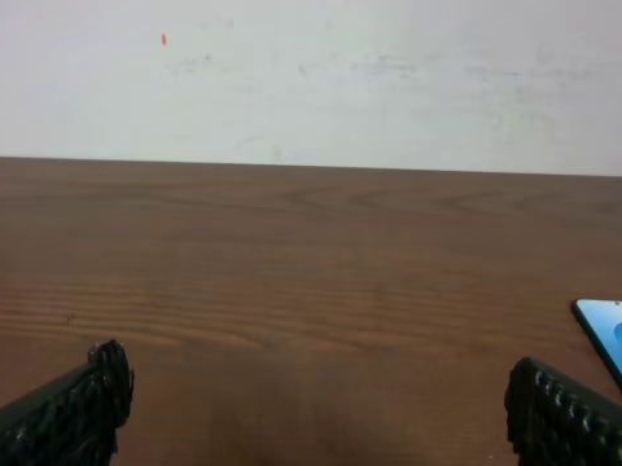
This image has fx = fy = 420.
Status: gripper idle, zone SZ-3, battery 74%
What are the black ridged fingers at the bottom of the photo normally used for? Gripping objects
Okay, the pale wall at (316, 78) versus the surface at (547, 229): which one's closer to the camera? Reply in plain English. Of the pale wall at (316, 78) and the surface at (547, 229), the camera is closer to the surface at (547, 229).
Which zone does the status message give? SZ-3
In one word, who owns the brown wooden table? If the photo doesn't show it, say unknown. Unknown
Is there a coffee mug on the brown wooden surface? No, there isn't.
